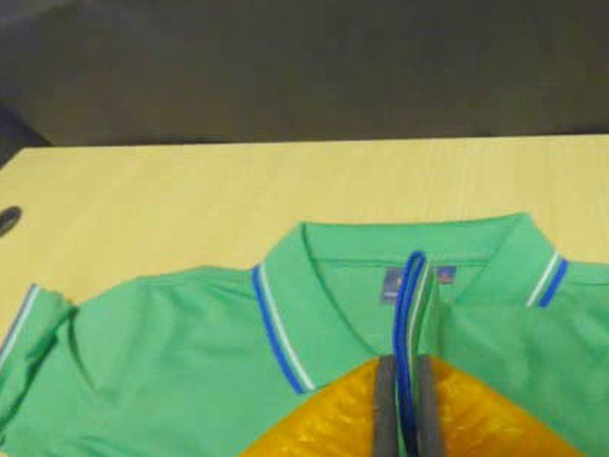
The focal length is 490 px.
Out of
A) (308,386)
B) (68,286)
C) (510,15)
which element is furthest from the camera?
(68,286)

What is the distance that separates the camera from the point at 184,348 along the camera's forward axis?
254 millimetres

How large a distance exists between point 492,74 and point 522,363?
0.218 m

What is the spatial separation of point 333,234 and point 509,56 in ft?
0.587

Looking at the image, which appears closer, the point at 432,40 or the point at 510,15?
the point at 510,15

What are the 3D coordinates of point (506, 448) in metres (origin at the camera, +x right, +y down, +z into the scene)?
(0.041, 0.059, 0.089)

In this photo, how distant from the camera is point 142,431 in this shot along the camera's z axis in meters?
0.214

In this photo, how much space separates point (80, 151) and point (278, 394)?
41.3 centimetres

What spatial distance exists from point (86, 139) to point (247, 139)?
0.729 ft

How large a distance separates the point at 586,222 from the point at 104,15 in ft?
1.375

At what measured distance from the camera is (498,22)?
256 mm

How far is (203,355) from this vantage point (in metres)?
0.247

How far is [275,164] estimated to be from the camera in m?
0.381

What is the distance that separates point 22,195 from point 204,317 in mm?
329

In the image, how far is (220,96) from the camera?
0.387m

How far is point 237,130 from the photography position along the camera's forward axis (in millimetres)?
417

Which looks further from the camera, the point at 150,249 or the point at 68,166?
the point at 68,166

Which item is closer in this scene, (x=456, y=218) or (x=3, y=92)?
(x=456, y=218)

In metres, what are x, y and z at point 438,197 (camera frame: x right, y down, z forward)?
(0.089, -0.023, 0.305)

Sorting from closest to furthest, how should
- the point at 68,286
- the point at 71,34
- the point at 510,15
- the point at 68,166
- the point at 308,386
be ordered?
the point at 308,386
the point at 510,15
the point at 68,286
the point at 71,34
the point at 68,166

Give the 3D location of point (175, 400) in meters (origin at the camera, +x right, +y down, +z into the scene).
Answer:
(-0.070, 0.102, 0.226)

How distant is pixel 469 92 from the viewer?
0.309 m

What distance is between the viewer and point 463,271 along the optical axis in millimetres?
253
